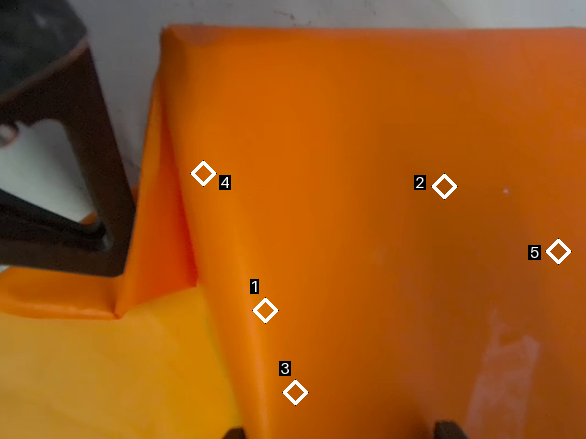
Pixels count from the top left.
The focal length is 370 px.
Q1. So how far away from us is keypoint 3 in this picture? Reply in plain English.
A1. From the viewpoint of this photo, keypoint 3 is 3.1 inches away.

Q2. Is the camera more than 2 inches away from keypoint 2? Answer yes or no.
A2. Yes.

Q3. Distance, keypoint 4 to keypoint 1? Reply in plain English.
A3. From keypoint 4 to keypoint 1 it is 1.2 inches.

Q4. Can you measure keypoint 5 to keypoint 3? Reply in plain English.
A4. The real-world distance between keypoint 5 and keypoint 3 is approximately 3.5 inches.

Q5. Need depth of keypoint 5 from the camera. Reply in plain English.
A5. The camera's distance to keypoint 5 comes out to 4.1 inches.

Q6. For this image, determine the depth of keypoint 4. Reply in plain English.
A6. In camera coordinates, keypoint 4 has a depth of 3.3 inches.

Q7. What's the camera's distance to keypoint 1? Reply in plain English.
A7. The camera is separated from keypoint 1 by 3.2 inches.

